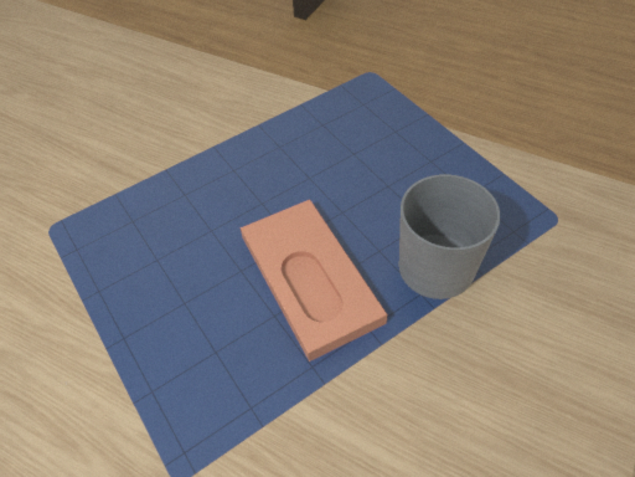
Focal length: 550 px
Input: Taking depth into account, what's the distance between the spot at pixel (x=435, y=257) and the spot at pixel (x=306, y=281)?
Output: 104 mm
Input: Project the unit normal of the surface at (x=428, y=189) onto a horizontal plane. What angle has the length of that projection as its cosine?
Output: 3 deg
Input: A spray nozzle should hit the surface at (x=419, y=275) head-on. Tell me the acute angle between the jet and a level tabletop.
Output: 4 deg
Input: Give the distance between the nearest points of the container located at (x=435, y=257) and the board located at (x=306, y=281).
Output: 31 mm
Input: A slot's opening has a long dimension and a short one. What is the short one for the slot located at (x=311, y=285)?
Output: 30 mm
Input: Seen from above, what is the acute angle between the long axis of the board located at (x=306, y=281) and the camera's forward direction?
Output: 24 deg
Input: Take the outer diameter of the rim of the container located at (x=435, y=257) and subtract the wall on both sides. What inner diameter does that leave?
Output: 64 mm
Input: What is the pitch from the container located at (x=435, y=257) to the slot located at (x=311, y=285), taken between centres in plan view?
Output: 101 mm
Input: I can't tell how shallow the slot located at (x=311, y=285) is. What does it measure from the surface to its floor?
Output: 7 mm
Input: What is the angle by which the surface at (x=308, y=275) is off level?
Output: 0 deg
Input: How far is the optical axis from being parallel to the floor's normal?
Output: 37 deg
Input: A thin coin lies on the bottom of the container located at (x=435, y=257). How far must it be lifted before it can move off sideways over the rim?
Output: 65 mm
